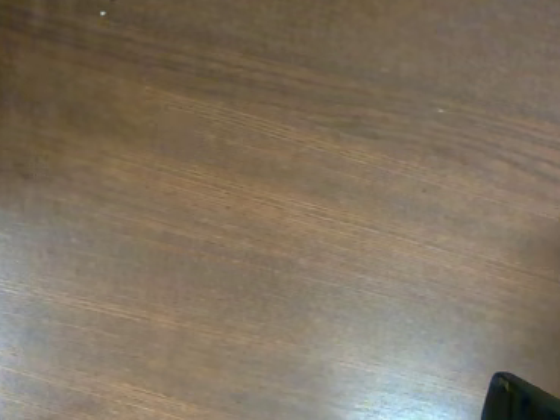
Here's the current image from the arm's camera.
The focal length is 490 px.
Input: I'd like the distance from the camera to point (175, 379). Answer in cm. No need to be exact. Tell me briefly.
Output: I'd say 36 centimeters.
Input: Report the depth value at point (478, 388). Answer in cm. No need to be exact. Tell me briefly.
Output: Approximately 38 centimeters.
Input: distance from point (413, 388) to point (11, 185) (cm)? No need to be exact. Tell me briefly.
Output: Around 33 centimeters.
